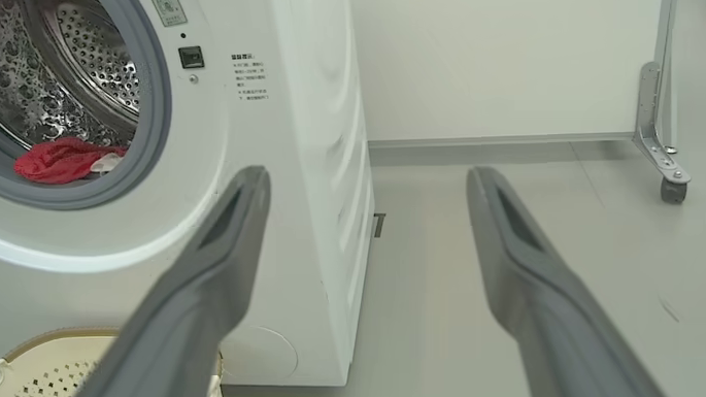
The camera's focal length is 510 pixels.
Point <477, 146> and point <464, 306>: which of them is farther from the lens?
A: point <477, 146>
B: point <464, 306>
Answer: A
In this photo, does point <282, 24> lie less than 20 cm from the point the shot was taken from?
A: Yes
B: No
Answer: B
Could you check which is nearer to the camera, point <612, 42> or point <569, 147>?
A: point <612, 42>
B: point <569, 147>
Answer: A
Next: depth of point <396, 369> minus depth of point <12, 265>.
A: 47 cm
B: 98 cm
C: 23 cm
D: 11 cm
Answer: D
